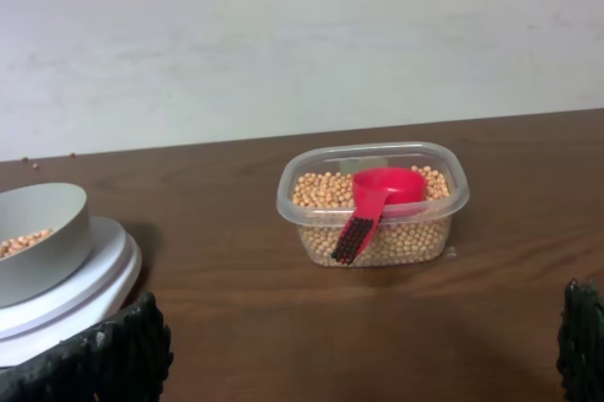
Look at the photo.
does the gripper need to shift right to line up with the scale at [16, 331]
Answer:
no
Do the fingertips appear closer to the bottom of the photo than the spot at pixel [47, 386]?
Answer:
no
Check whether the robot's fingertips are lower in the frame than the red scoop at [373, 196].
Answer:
yes
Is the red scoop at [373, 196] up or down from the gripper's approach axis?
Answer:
down
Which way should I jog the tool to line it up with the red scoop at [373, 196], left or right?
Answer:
right
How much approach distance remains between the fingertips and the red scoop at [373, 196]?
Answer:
8.2 in
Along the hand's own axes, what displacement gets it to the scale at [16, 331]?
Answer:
left by 9.4 in, then down by 5.3 in, then forward by 5.4 in
